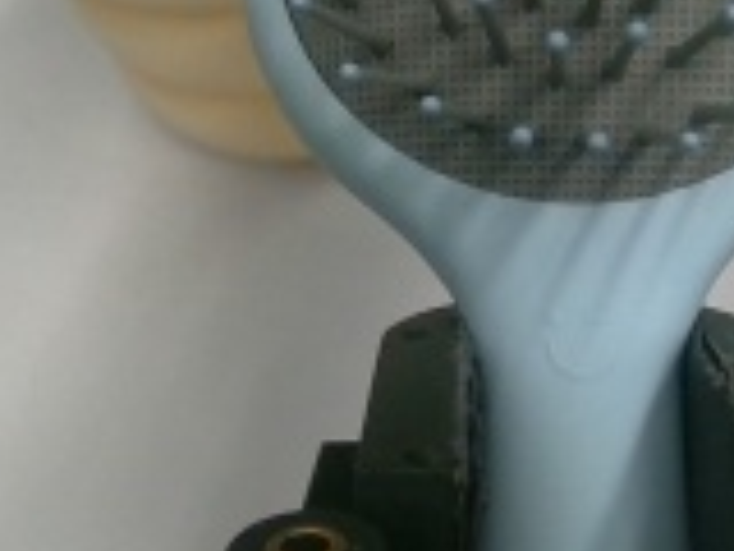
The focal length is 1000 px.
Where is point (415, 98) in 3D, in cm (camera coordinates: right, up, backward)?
(0.5, 1.6, -9.3)

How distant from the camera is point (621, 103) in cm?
8.9

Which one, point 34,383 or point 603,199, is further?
point 34,383

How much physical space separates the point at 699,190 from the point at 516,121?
18 millimetres

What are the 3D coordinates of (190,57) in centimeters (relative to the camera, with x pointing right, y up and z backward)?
(-3.9, 4.9, -23.4)

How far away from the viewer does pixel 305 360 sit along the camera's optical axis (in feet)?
0.862

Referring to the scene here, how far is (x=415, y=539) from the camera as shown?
2.84 inches

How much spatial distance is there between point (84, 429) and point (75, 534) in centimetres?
2.7

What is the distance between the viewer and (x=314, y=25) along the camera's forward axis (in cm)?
9.7

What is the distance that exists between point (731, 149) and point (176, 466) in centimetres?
19.8

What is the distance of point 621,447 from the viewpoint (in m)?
0.087

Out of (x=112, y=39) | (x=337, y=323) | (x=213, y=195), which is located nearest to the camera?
(x=112, y=39)

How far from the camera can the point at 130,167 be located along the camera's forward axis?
11.59 inches

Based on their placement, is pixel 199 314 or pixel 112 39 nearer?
pixel 112 39

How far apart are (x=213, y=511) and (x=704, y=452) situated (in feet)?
0.609

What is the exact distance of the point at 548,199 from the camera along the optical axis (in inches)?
3.53

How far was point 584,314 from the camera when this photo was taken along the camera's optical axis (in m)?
0.089
